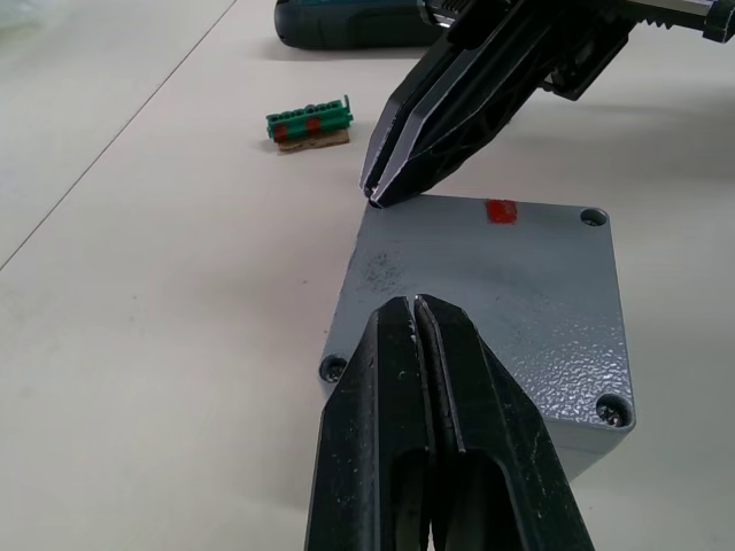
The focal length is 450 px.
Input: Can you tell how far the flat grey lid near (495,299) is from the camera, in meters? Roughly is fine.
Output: 0.13 meters from the camera.
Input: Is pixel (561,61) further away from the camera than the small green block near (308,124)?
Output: no
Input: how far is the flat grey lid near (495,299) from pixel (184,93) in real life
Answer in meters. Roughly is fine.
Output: About 0.28 meters.
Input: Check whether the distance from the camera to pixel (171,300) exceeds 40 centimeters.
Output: no
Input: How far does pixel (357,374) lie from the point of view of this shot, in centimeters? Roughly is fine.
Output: Its depth is about 7 centimeters.
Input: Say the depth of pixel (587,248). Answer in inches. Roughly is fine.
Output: Pixel (587,248) sits about 5 inches away.
